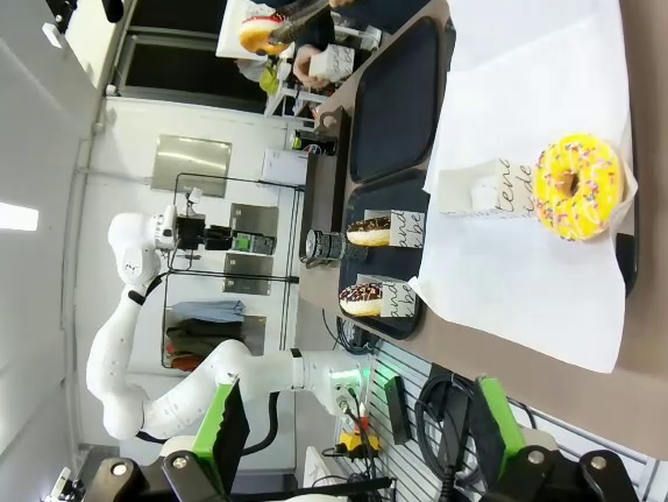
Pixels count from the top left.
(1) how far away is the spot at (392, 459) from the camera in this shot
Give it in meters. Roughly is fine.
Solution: Roughly 0.9 m from the viewpoint.
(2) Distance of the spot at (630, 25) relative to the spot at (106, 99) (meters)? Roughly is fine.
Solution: My estimate is 4.9 m.
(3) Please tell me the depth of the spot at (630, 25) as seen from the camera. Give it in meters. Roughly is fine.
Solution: Depth: 0.3 m.
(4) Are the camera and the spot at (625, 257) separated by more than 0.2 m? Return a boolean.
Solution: true
